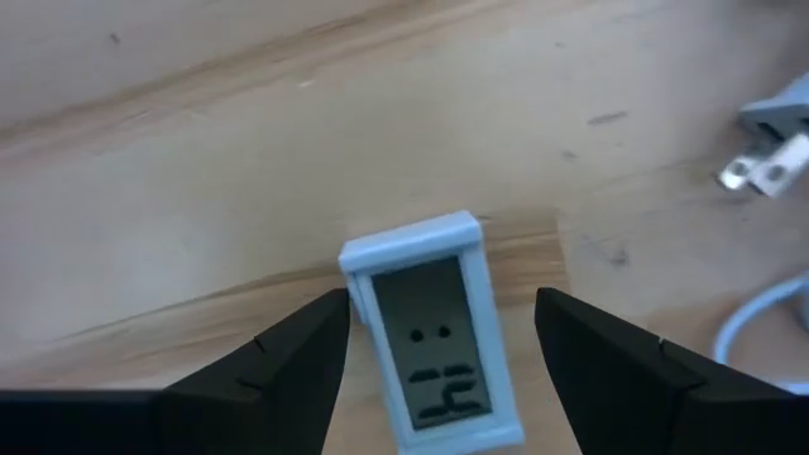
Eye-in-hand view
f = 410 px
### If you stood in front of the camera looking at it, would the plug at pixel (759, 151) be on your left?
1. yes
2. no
1

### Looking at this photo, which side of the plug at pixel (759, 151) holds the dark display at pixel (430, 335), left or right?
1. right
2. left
2

